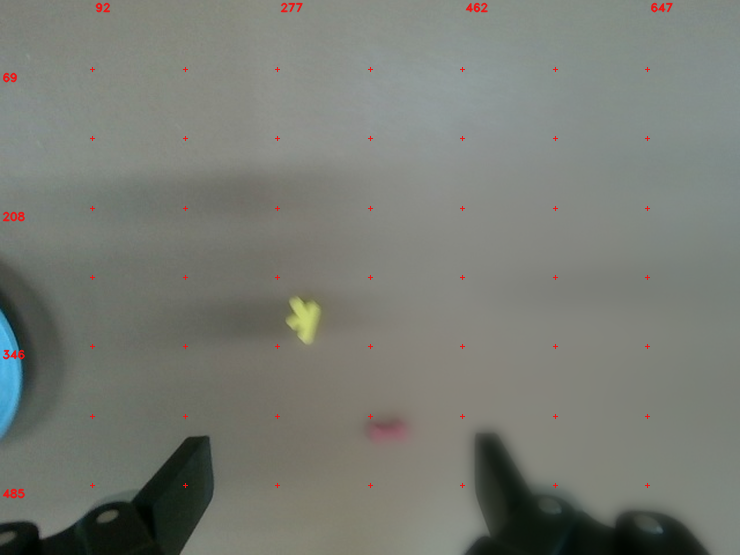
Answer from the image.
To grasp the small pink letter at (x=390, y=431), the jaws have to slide right.
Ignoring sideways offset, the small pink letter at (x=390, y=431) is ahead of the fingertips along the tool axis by 0.231 meters.
